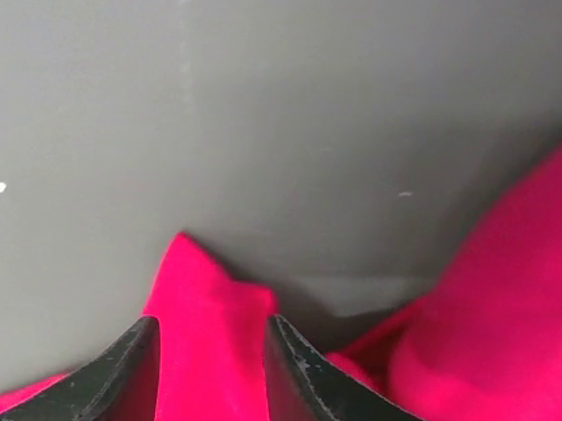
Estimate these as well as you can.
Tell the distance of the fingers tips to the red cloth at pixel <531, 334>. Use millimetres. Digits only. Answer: 80
